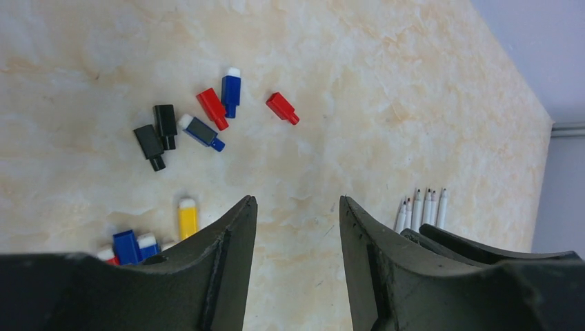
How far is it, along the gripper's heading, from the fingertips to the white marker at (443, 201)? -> I'd say 6.3 in.
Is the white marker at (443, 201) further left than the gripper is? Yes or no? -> no
